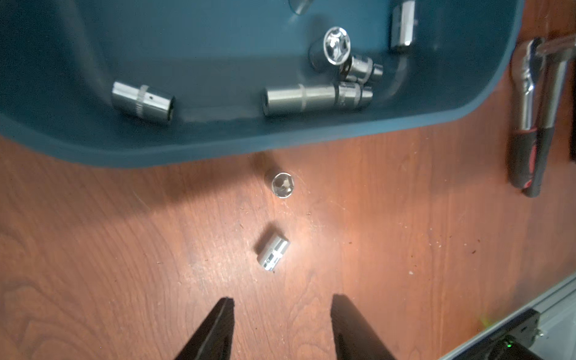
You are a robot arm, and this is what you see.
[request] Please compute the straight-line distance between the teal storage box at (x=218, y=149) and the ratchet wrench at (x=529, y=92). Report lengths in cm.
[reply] The ratchet wrench at (x=529, y=92) lies at a distance from the teal storage box at (x=218, y=149) of about 32.9cm.
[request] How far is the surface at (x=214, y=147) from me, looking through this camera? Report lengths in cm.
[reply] The surface at (x=214, y=147) lies at roughly 7.9cm from the camera.
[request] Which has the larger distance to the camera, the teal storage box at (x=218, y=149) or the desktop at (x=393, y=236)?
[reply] Out of the teal storage box at (x=218, y=149) and the desktop at (x=393, y=236), the one further from the camera is the desktop.
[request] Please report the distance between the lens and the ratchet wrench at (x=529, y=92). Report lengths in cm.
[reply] Looking through the camera, the ratchet wrench at (x=529, y=92) is about 22.4cm away.
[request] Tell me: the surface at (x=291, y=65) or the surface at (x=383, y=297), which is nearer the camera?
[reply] The surface at (x=291, y=65) and the surface at (x=383, y=297) differ in depth, and the closer of them is the surface at (x=291, y=65).
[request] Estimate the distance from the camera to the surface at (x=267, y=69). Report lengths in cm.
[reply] From the viewpoint of this photo, the surface at (x=267, y=69) is 13.9cm away.
